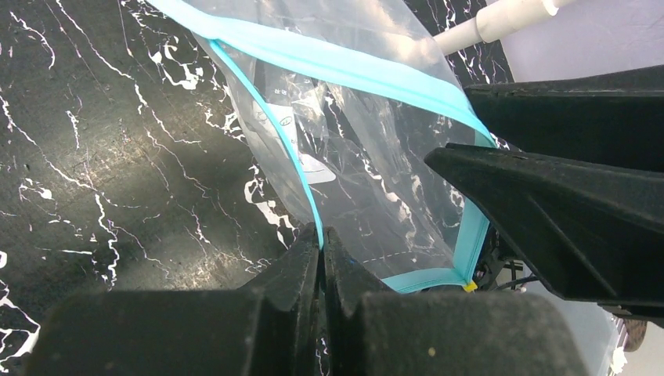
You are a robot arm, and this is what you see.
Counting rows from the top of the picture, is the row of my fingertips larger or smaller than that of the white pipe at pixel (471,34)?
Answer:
larger
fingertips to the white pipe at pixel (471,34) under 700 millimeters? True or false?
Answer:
true
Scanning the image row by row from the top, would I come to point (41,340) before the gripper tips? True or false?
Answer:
false
